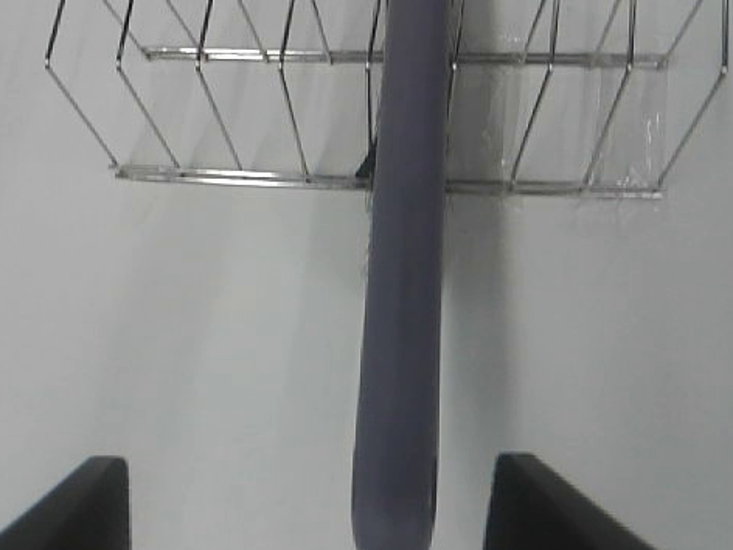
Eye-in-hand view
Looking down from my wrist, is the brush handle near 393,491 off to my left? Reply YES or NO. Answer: NO.
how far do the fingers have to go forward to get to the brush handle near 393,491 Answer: 11.3 cm.
